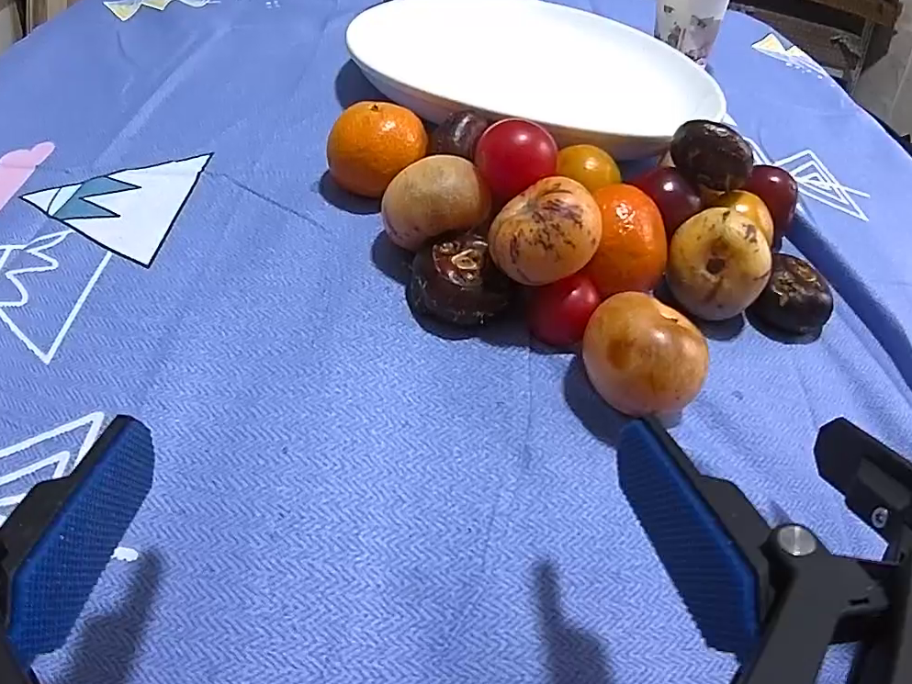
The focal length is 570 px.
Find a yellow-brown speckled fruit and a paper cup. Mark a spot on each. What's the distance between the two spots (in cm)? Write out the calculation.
Yellow-brown speckled fruit: at (547, 229), depth ≈ 17.7 cm
Paper cup: at (691, 1), depth ≈ 38.9 cm
Difference across the image ≈ 29.5 cm
Depth difference = 38.9 - 17.7 = 21.2 cm
Straight-line distance = √(difference across the image² + depth difference²) = √(29.5² + 21.2²) = 36.3 cm
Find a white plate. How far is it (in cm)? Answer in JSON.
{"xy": [573, 72], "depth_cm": 39.1}
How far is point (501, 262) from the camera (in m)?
0.189
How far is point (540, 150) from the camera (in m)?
0.202
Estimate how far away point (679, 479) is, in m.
0.083
